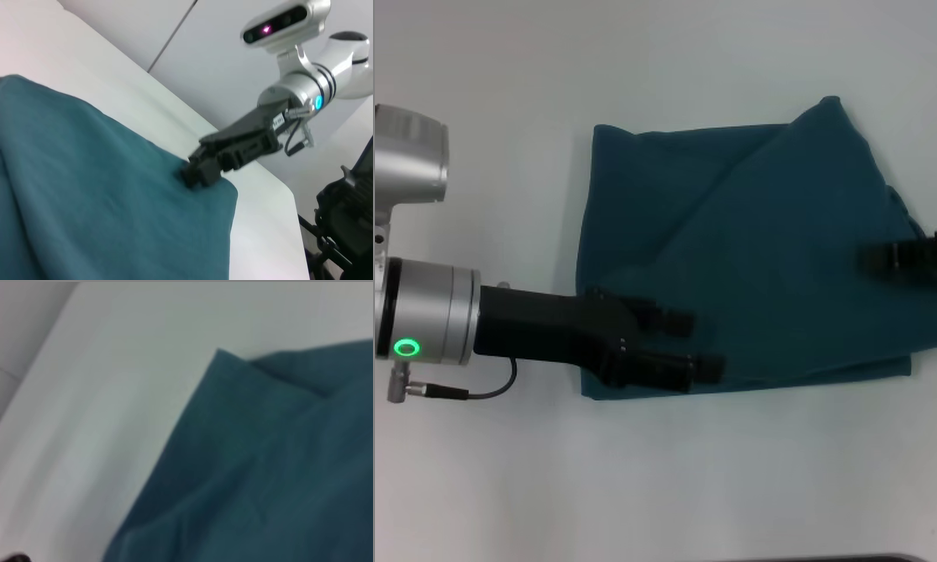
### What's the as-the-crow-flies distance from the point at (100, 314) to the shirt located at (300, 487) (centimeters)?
It comes to 51.9 centimeters.

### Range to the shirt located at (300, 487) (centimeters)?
29.9 centimeters.

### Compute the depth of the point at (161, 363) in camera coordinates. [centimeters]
About 52.6 centimeters.

